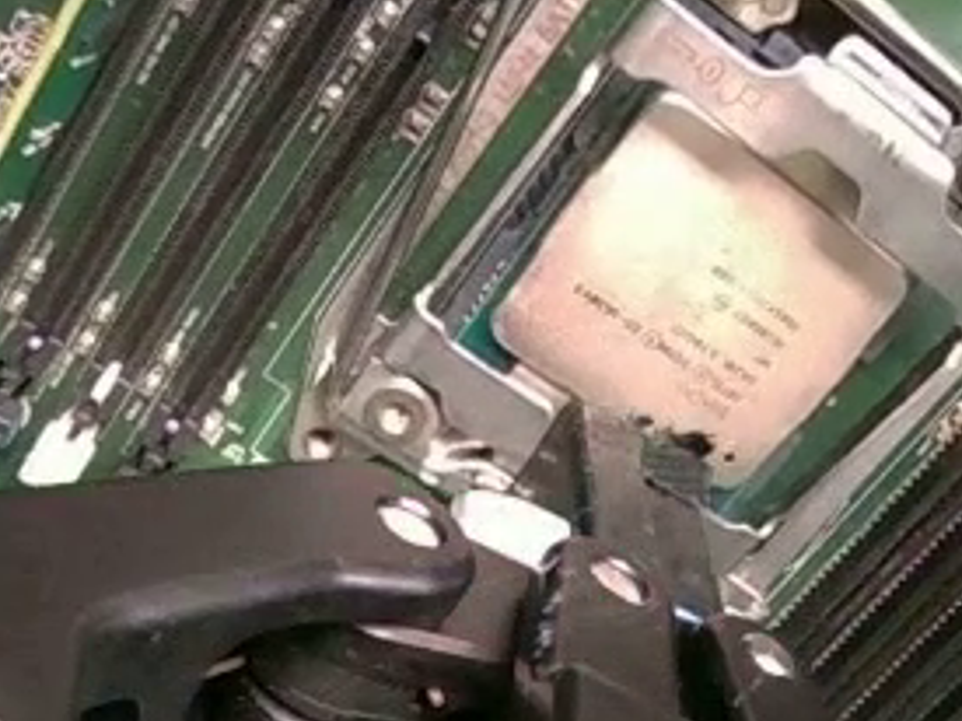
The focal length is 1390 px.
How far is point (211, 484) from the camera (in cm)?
10.5
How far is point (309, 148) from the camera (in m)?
0.172
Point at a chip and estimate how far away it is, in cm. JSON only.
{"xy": [690, 295], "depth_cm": 17.7}
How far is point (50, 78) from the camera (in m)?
0.168
